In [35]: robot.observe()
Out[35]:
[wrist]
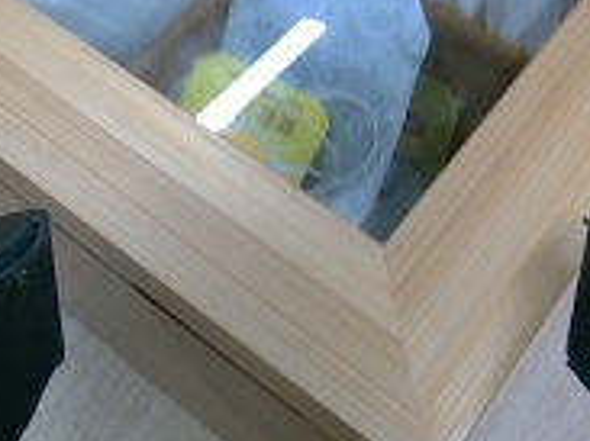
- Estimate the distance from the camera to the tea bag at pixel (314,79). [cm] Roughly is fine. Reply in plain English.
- Maybe 14 centimeters.
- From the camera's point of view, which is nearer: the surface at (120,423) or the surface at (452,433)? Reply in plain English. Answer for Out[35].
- Should be the surface at (452,433).
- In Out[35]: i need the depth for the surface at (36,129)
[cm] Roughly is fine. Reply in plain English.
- It's about 11 centimeters away.
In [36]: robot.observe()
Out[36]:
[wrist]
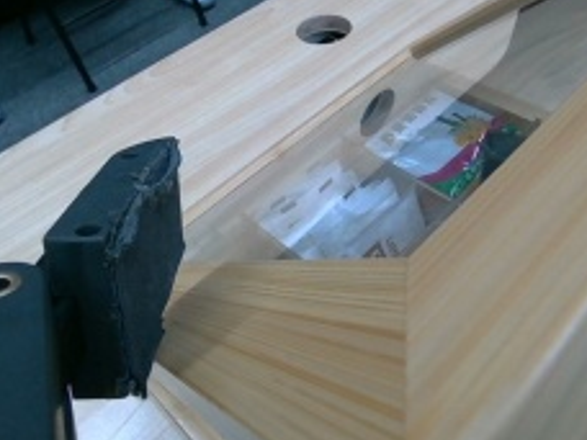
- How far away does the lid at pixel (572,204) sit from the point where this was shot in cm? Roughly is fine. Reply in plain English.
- Its depth is about 7 centimeters.
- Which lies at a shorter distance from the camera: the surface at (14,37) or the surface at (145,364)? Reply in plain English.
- It looks like the surface at (145,364) is nearer.
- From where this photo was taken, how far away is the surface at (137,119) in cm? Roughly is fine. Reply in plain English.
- The camera is 44 centimeters from the surface at (137,119).
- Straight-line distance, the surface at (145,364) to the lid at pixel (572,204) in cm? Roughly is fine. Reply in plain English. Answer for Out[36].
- Around 7 centimeters.
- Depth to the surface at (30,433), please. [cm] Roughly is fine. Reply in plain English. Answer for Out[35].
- Somewhere near 17 centimeters.
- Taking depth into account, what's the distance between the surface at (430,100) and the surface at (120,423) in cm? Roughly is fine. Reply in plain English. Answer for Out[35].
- Close to 11 centimeters.
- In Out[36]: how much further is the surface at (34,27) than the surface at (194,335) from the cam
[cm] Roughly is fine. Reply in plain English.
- 183 centimeters, approximately.
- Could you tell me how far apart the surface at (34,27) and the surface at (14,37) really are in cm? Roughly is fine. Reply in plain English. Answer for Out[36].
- About 8 centimeters, straight-line.
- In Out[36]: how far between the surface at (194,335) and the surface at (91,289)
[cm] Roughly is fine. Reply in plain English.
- About 4 centimeters.
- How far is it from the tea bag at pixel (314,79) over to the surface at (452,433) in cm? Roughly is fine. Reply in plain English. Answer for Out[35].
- Around 7 centimeters, point to point.
